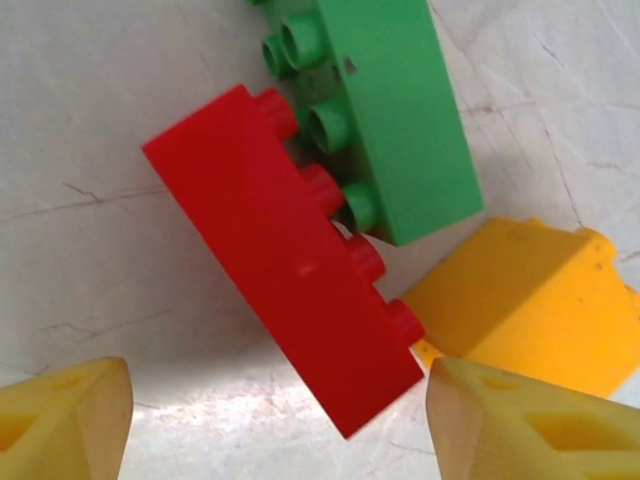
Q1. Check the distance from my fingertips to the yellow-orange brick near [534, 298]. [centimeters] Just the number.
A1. 5.2

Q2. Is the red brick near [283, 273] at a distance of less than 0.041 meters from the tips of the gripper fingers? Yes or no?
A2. Yes

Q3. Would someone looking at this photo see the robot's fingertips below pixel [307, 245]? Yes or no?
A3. Yes

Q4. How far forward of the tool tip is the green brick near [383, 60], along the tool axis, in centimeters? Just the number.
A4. 1.6

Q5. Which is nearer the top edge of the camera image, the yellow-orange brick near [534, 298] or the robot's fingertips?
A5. The yellow-orange brick near [534, 298]

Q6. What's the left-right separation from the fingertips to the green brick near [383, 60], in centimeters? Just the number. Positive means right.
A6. +1.7

